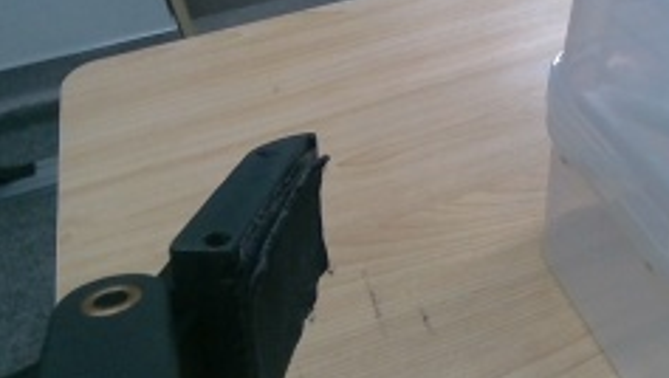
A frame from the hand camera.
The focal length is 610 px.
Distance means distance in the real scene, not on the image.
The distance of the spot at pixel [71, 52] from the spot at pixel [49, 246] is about 51 cm.
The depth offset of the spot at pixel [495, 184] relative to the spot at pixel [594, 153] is 13 cm.
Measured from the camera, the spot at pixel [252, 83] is 45 cm away.
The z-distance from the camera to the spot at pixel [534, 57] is 43 cm.
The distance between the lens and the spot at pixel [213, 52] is 48 cm.
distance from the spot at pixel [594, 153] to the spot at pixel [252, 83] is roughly 28 cm
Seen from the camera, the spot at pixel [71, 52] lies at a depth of 148 cm.
